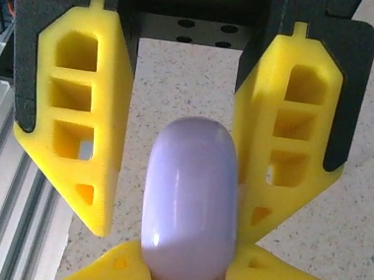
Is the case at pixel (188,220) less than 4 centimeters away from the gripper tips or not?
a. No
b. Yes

b

